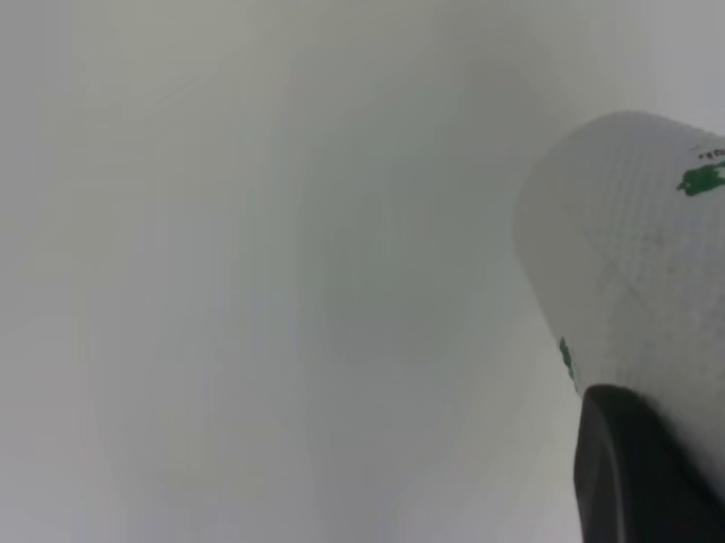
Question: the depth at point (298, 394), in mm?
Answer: 372

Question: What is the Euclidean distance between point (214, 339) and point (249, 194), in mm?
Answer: 82

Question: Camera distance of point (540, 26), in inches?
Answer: 13.1

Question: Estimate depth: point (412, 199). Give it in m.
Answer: 0.352

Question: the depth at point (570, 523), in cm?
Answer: 35.2

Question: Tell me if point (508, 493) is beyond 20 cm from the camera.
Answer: Yes.

